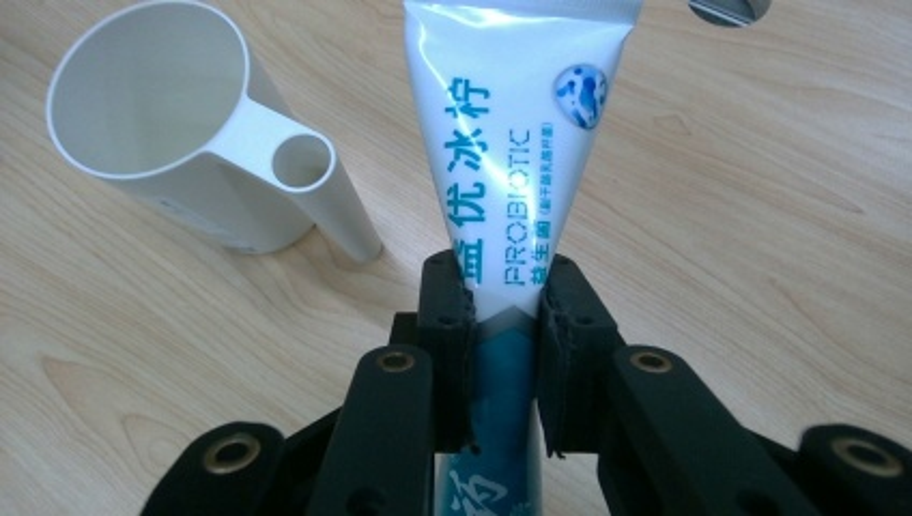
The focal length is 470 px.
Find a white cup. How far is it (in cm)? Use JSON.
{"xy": [173, 123], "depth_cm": 21.5}
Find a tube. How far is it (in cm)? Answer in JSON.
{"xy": [510, 59], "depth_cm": 7.9}
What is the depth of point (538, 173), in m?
0.083
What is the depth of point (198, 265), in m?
0.249
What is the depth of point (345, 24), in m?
0.288
